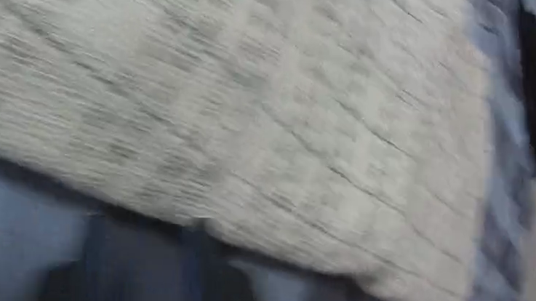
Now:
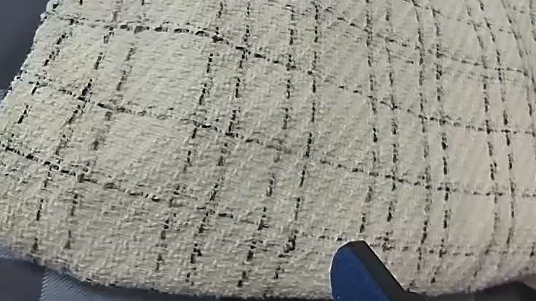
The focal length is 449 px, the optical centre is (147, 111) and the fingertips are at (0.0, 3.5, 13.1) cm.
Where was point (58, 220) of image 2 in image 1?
out of view
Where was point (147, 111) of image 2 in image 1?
out of view
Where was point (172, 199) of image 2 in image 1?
[115, 83]
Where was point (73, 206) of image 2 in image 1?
[1, 52]
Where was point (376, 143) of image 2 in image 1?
[296, 103]
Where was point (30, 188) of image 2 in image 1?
out of view
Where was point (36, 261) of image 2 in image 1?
out of view
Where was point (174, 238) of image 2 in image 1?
[100, 126]
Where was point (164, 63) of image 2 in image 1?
out of view
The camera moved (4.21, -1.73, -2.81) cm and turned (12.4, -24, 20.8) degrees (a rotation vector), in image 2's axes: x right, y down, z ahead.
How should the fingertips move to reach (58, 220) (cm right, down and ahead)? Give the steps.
Same point in image 1: out of view, so can't triangulate
Depth by eye ≈ 16.9 cm
Right of the camera ≈ -3.5 cm
Down from the camera ≈ 4.3 cm
Offset = (right, down, depth) - fingertips = (-3.5, 4.3, 16.9) - (0.0, 3.5, 13.1) = (-3.5, 0.8, 3.8) cm
Between the fingers? no
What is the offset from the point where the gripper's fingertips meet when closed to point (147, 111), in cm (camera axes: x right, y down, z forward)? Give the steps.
Same point in image 1: out of view, so can't triangulate
Depth by eye ≈ 17.9 cm
Right of the camera = (x - centre x) × depth / focal length = (147 - 147) × 17.9 / 449 = 0.0 cm
Down from the camera = (y - centre y) × depth / focal length = (111 - 111) × 17.9 / 449 = 0.0 cm
Offset = (right, down, depth) - fingertips = (0.0, 0.0, 17.9) - (0.0, 3.5, 13.1) = (0.0, -3.5, 4.8) cm
Between the fingers? no
